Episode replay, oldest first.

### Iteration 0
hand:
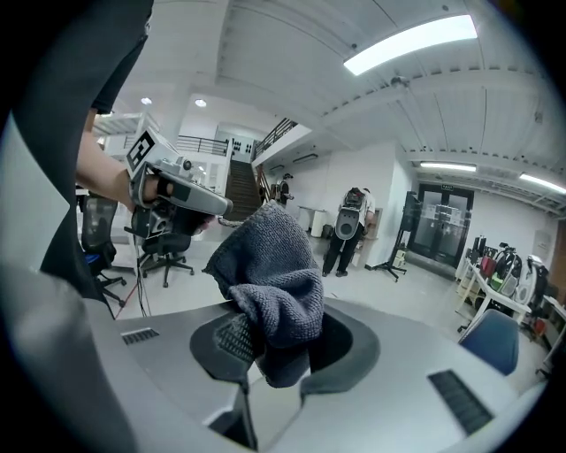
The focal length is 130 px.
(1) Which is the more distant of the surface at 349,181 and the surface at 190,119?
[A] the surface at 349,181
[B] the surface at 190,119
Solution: [B] the surface at 190,119
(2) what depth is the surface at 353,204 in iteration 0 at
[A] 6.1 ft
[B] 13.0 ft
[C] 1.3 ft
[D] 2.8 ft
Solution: [A] 6.1 ft
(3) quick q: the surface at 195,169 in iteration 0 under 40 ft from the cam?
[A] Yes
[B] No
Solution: [A] Yes

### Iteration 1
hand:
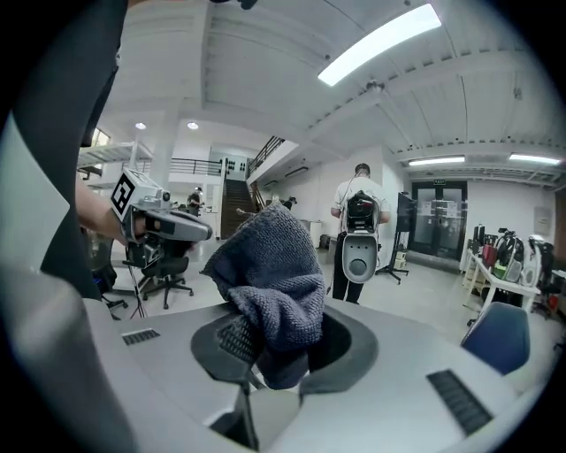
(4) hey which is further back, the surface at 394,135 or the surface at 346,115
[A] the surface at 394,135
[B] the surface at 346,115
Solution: [A] the surface at 394,135
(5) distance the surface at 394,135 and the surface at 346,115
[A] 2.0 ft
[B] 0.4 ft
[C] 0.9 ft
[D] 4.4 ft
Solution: [D] 4.4 ft
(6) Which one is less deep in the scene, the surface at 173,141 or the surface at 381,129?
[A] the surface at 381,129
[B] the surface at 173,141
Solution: [B] the surface at 173,141
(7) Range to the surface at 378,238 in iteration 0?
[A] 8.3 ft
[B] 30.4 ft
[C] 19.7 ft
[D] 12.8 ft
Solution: [A] 8.3 ft
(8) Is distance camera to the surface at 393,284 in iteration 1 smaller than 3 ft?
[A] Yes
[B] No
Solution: [B] No
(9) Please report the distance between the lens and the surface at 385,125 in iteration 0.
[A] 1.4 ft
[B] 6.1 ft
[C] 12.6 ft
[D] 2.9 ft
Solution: [B] 6.1 ft
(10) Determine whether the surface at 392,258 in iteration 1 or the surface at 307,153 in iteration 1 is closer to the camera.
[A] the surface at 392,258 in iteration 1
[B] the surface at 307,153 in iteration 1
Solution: [A] the surface at 392,258 in iteration 1
